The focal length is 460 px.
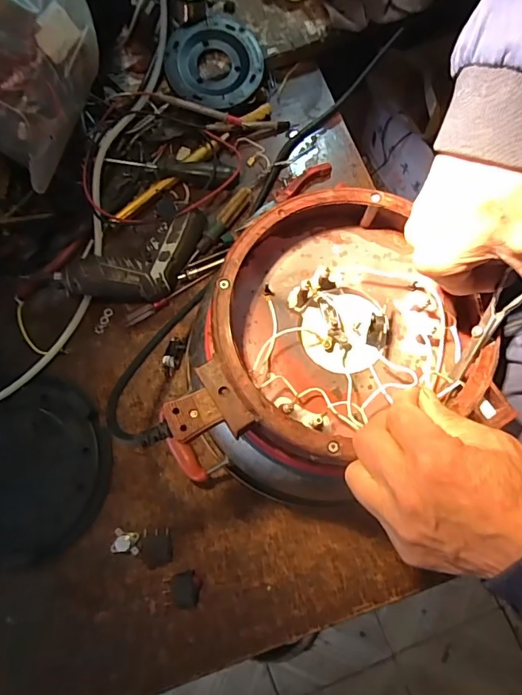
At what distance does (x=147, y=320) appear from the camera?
21.19 inches

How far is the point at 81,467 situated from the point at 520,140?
47.0 centimetres

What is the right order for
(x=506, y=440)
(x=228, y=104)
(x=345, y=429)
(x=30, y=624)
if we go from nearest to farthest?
(x=506, y=440), (x=345, y=429), (x=30, y=624), (x=228, y=104)

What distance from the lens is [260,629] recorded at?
0.447 m

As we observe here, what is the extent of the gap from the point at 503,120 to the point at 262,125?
0.409m

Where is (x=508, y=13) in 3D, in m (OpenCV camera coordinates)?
(0.120, -0.162, 0.223)

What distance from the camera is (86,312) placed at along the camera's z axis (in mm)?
537

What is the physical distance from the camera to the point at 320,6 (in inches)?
23.56

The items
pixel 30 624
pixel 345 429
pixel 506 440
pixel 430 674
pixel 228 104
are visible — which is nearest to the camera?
pixel 506 440

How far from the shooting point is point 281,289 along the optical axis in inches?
15.53

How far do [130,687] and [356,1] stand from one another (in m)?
0.800

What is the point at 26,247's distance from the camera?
0.543 metres

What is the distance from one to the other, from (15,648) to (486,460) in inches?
18.18

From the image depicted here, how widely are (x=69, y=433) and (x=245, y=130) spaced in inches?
16.59

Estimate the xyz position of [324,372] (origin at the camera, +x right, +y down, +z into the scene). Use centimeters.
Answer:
(5.1, 2.0, 37.8)

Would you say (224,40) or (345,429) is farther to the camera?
(224,40)

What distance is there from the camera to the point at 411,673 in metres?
1.077

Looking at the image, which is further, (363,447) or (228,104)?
(228,104)

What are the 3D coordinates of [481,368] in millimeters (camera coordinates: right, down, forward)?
(158, 15, 334)

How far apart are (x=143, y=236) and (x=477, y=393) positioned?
0.416 metres

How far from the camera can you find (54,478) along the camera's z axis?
48.7 cm

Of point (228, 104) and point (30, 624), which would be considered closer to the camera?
point (30, 624)

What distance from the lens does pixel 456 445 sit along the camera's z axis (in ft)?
0.836
